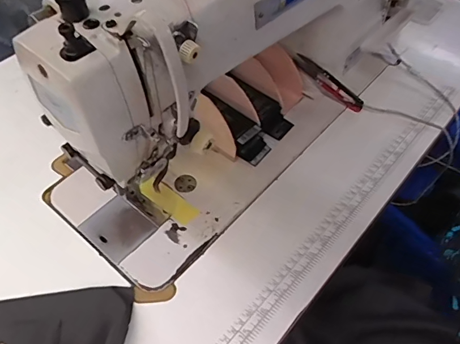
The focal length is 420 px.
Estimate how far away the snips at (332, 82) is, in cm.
54.0
